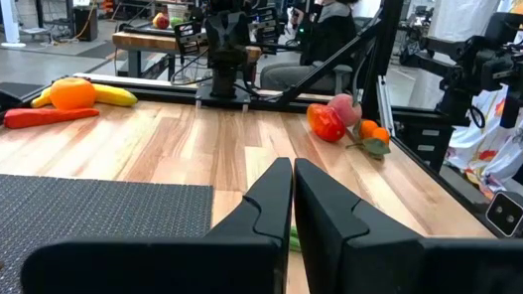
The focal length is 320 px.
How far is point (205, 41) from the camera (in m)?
0.671
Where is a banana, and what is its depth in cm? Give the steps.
Pixel: (112, 95)
Edge pixels: (96, 92), (137, 100)
Apparent size = √((137 − 96)² + (100 − 92)²) = 42 px
True size ≈ 8.1 cm
Depth = focal length × true size ÷ apparent size = 320 × 8.1 ÷ 42 = 61.7 cm
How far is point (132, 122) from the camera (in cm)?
60.4
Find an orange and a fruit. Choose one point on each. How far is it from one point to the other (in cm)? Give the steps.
Orange: pixel (72, 93), depth ≈ 60.0 cm
Fruit: pixel (326, 124), depth ≈ 62.1 cm
Gap in the image plane ≈ 48.4 cm
Depth gap = 62.1 − 60.0 = 2.1 cm
Total distance = √(gap in the image plane² + depth gap²) = √(48.4² + 2.1²) = 48.4 cm
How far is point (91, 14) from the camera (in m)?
4.908
